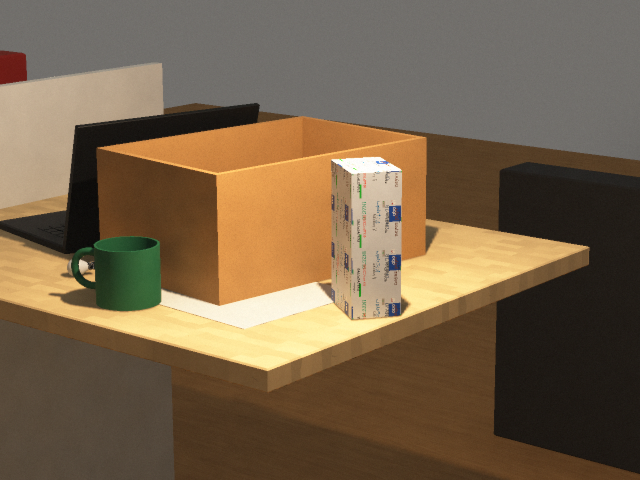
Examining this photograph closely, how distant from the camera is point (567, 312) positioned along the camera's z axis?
3.375m

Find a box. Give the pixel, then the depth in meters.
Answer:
(366,237), 1.901 meters

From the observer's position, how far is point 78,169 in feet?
7.195

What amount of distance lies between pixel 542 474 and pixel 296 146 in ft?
4.188

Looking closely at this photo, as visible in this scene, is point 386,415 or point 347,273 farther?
point 386,415

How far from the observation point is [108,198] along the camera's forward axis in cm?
212.7

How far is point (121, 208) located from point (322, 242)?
10.88 inches

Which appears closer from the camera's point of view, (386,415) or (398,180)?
(398,180)

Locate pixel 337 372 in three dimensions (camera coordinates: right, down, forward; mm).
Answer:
(45, 341, 4008)

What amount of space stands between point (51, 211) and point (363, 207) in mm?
798

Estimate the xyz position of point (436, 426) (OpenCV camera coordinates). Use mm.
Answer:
(271, 434, 3626)

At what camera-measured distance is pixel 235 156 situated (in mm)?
2288

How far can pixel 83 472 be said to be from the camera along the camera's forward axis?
277.9 centimetres

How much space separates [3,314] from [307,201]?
0.423 meters

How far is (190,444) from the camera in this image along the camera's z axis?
3.524 m

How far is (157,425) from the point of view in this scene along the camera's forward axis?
291.1 cm

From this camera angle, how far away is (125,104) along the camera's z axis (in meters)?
2.725

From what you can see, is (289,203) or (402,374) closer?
(289,203)
